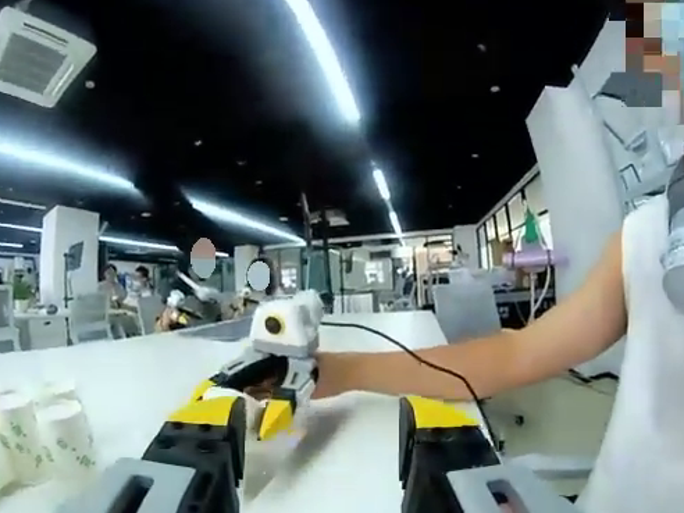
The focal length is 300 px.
- the spot at pixel <437, 299> distance from lens: 1.89 m
- the spot at pixel <129, 314> distance from lens: 2.69 m
- distance from the white bench @ <346, 502> to the spot at pixel <466, 353>: 0.26 m
- depth to the white bench @ <346, 502>: 0.19 m
- the spot at pixel <150, 243> distance from viewpoint: 5.27 m
- further back: the spot at pixel <323, 21> or the spot at pixel <466, 353>: the spot at pixel <323, 21>
- depth reading for the spot at pixel <103, 406>: 0.32 m
